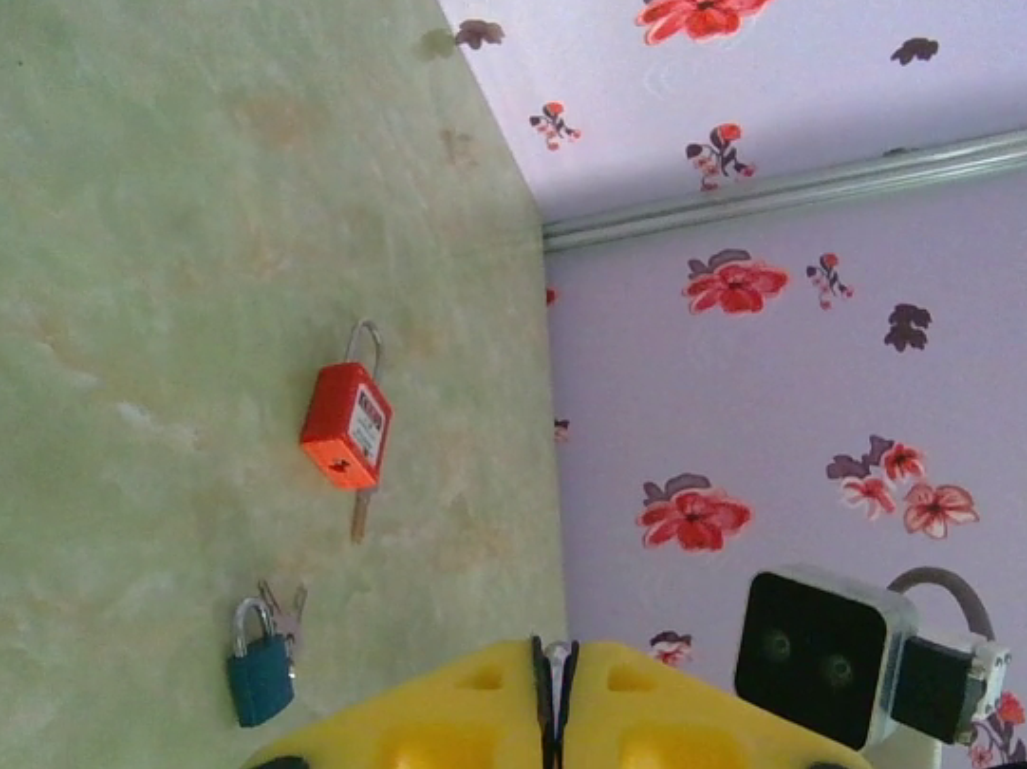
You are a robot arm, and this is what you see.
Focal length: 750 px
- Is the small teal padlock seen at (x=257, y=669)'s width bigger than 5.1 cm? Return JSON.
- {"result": false}
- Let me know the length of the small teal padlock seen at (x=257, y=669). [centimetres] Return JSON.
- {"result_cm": 4.3}
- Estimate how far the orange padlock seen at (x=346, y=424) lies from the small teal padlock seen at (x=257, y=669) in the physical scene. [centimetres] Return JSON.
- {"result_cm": 10.7}
